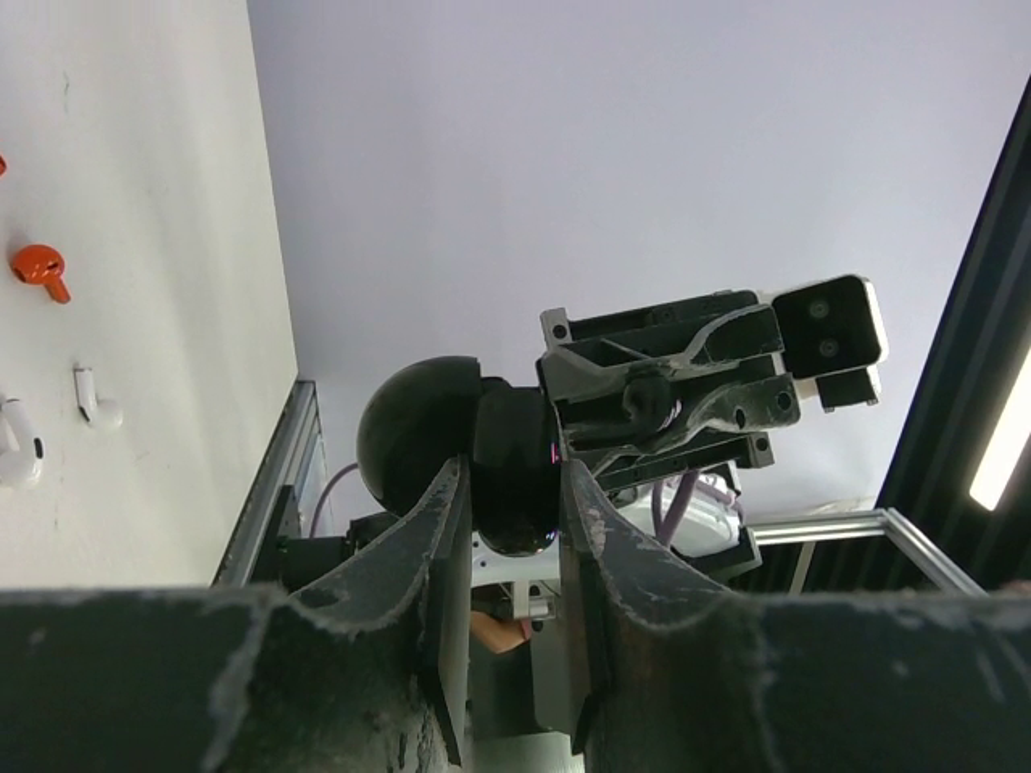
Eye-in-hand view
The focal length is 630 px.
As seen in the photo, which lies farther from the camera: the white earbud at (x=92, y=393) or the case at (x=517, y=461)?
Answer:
the white earbud
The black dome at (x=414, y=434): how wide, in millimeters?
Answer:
24 mm
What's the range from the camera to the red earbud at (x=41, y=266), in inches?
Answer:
9.4 in
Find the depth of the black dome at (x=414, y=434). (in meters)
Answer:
0.142 m
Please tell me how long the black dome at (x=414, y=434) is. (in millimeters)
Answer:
38 mm
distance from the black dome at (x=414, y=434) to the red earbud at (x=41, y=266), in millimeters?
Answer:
196 mm
